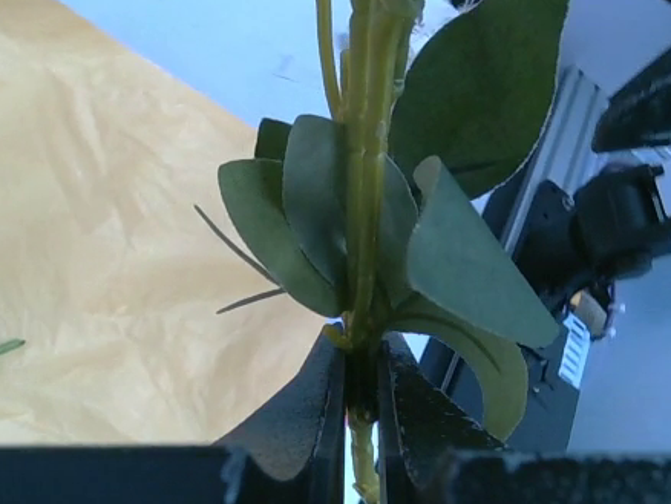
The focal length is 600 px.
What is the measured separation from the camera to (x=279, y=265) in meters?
0.127

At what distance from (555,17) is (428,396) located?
0.085 metres

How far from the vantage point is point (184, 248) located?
1.429 ft

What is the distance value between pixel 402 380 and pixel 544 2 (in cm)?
8.5

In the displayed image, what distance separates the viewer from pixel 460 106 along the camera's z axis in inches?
5.34

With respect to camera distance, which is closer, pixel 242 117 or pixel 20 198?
pixel 20 198

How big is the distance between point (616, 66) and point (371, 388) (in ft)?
2.454

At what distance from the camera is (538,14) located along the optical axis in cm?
12.7

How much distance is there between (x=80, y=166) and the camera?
0.424m

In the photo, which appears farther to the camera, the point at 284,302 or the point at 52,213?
the point at 284,302

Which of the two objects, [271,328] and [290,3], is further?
[290,3]

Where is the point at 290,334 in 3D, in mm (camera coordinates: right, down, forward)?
(-33, 61, 445)

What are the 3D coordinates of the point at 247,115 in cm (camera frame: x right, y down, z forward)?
(-7.2, -11.3, 50.8)

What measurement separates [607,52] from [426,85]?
0.706 m

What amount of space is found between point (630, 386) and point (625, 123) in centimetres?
52.7

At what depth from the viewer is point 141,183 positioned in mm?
438

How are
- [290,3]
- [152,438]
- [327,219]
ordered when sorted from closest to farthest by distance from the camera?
[327,219] → [152,438] → [290,3]

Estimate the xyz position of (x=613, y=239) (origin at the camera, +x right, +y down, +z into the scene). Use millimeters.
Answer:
(229, -10, 481)

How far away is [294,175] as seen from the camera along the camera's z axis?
124 millimetres

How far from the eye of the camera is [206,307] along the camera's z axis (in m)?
0.427

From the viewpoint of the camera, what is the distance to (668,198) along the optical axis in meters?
0.473

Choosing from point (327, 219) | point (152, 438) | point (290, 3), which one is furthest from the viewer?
point (290, 3)

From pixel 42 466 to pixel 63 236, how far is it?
0.404 meters
